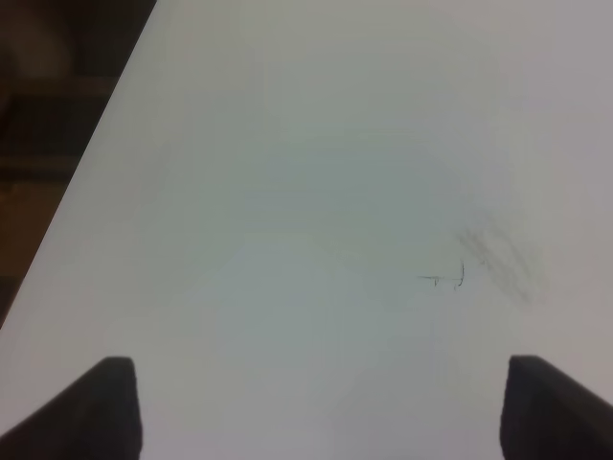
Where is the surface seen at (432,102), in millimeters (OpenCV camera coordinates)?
(106, -104, 487)

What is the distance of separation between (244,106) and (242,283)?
0.576ft

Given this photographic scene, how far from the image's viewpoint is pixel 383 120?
1.578ft

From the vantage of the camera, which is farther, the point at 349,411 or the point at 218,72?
the point at 218,72

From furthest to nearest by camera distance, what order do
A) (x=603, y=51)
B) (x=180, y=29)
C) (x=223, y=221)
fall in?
(x=180, y=29) > (x=603, y=51) > (x=223, y=221)

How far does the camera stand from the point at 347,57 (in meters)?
0.530

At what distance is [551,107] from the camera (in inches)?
18.46

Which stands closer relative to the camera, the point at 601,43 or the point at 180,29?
the point at 601,43

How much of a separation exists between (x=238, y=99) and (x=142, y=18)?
0.206 m

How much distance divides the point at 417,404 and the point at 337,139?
221 mm

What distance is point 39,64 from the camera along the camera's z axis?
0.949 meters

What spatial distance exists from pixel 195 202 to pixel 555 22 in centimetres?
35.7

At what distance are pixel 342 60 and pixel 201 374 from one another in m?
0.306

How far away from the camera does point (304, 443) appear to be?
0.341 meters

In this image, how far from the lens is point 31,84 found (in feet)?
3.050

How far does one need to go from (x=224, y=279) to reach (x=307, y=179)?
0.104 m

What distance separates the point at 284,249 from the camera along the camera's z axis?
1.374 feet

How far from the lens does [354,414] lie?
1.139ft

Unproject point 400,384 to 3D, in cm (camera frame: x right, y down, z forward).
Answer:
(5.8, 9.6, 35.5)

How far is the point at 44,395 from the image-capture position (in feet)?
1.232

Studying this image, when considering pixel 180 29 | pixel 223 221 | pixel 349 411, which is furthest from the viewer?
pixel 180 29

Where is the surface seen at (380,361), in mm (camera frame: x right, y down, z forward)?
(47, 84, 364)
